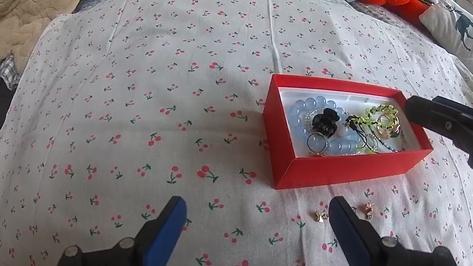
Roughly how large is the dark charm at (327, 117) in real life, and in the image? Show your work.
Actual span: about 2.4 cm
Edges: (320, 133), (332, 109)
Apparent span = sqrt((332 - 320)^2 + (133 - 109)^2) = 27 px
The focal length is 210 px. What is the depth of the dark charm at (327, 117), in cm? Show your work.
Distance from the camera = focal length * actual span / apparent span = 210 * 2.4 / 27 = 18.7 cm
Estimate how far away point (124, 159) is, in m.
0.17
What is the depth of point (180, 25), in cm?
30.3
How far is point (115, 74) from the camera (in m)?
0.24
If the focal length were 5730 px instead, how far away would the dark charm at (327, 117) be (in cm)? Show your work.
Distance from the camera = focal length * actual span / apparent span = 5730 * 2.4 / 27 = 509.3 cm
